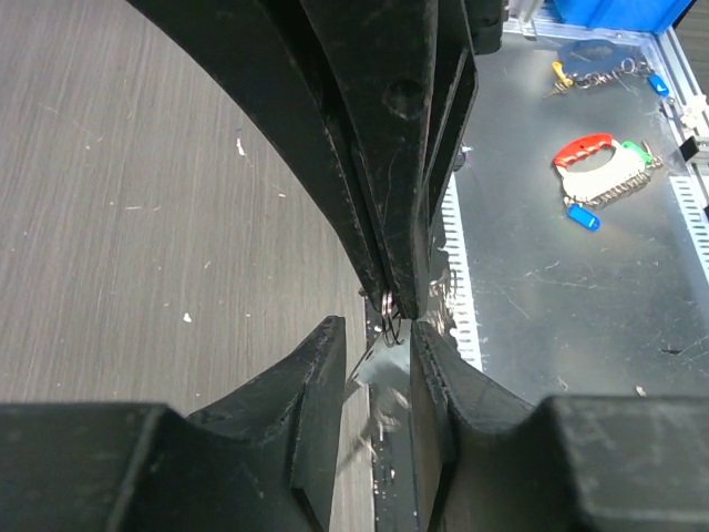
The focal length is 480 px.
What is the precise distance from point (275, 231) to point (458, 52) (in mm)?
468

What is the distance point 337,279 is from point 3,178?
400 mm

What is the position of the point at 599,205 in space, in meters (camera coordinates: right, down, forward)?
(0.342, -0.084, 0.645)

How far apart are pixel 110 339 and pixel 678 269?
2.286 feet

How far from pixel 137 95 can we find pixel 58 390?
0.38 meters

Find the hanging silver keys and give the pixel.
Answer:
[384, 384]

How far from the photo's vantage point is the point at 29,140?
1.956ft

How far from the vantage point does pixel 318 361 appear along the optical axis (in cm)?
10.3

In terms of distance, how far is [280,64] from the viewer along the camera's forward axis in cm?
8.9

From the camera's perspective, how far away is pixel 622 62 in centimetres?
78.5

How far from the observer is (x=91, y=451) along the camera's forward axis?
0.03 metres

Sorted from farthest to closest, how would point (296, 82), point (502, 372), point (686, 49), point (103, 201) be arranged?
point (686, 49) → point (103, 201) → point (502, 372) → point (296, 82)

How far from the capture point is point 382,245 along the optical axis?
128 mm

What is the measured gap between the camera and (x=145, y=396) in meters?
0.48

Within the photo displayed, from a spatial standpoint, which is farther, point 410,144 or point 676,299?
point 676,299

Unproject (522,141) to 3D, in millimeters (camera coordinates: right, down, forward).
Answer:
(245, -181, 682)

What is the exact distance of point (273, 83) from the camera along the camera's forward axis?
9.3 cm

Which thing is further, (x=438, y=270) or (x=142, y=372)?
(x=438, y=270)
